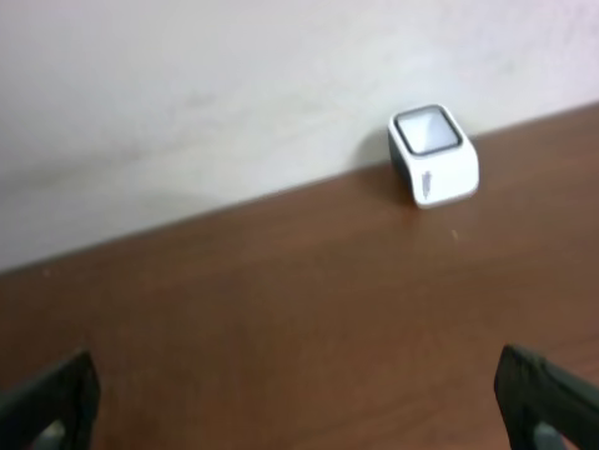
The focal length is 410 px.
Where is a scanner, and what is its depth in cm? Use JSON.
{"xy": [436, 154], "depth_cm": 51.7}
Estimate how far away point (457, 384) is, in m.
0.349
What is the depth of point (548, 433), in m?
0.076
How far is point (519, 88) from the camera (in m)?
0.620
